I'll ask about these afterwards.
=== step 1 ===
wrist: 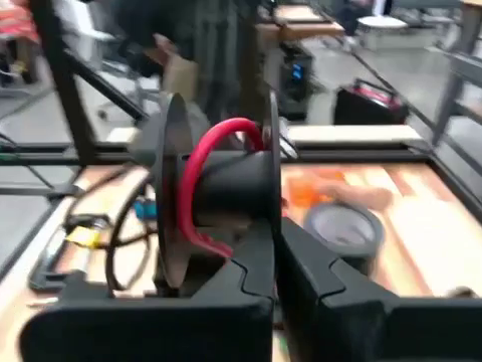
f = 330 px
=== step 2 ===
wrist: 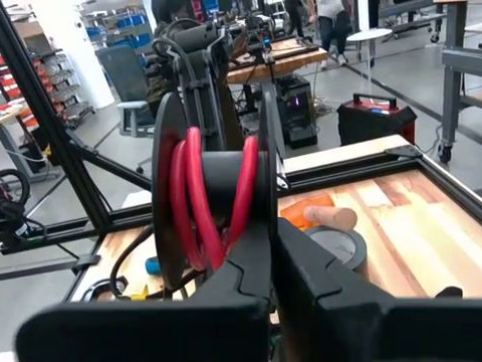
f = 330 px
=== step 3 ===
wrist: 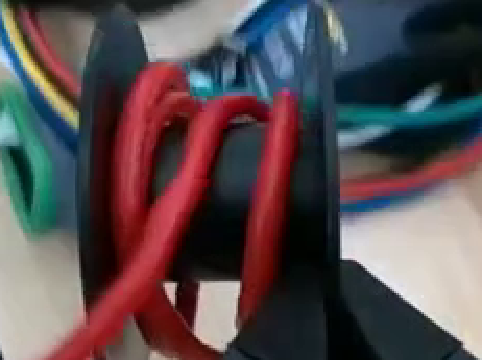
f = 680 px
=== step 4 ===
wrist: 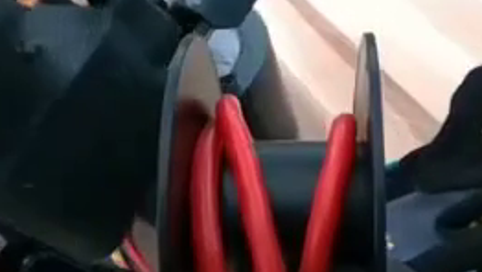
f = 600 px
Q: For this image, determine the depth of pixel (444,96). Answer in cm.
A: around 33.3 centimetres
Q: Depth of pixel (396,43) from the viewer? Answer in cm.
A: around 37.6 centimetres
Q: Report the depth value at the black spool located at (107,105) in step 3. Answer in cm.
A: around 11.5 centimetres
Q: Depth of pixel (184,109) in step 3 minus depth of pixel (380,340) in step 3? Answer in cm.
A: around 4.6 centimetres
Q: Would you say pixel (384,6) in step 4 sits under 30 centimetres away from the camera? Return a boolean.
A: false
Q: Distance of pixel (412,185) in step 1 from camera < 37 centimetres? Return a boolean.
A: false
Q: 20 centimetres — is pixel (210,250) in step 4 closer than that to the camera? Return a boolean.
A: true
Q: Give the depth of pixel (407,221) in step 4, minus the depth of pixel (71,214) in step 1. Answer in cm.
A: -31.3 centimetres
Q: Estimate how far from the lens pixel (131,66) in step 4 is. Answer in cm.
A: around 13.7 centimetres
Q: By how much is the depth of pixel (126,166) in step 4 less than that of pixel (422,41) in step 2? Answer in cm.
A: 487.2 centimetres
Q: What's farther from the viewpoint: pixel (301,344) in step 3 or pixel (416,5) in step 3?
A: pixel (416,5) in step 3
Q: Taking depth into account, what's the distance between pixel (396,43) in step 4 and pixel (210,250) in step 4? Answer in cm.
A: around 29.5 centimetres
